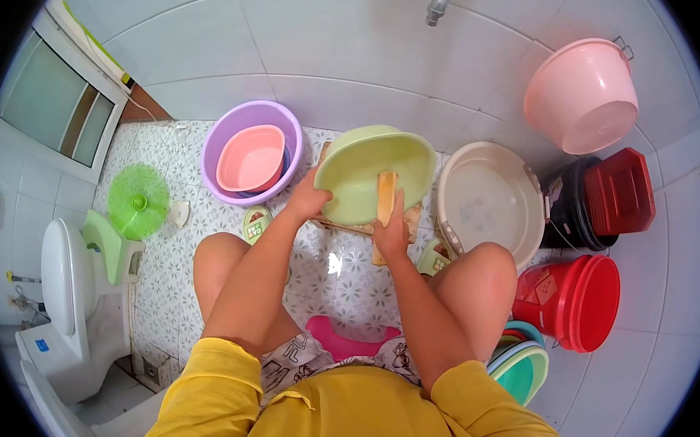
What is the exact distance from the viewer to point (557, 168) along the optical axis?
2.093 feet

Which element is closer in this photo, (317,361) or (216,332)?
(216,332)

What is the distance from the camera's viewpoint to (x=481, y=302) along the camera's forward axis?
317mm

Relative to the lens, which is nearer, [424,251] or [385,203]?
[385,203]

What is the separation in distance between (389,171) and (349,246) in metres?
0.34

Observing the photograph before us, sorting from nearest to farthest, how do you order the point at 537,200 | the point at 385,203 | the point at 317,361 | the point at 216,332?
the point at 216,332
the point at 317,361
the point at 385,203
the point at 537,200

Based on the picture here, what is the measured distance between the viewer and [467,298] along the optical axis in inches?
13.07

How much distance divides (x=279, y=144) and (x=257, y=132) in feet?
0.27

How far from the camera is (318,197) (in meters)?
0.41

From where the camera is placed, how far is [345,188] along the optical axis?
0.56 meters

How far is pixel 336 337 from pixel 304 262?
0.879ft

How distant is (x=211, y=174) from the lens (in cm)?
69.3

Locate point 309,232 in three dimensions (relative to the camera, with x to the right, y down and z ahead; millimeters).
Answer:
(-136, 46, 817)

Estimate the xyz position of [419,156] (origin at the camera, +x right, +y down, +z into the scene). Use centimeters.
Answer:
(13.7, -12.3, 46.3)

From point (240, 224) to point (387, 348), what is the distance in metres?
0.64

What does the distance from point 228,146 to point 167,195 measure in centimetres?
43.3

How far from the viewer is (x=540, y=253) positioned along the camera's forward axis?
0.83 metres

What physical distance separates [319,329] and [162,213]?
2.400 ft

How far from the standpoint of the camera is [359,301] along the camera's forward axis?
0.79 meters

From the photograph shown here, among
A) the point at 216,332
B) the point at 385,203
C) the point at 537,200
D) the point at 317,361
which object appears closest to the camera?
the point at 216,332

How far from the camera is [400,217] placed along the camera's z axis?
1.562ft

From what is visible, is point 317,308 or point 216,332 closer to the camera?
point 216,332

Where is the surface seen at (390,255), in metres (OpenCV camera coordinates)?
(0.073, 0.065, 0.433)
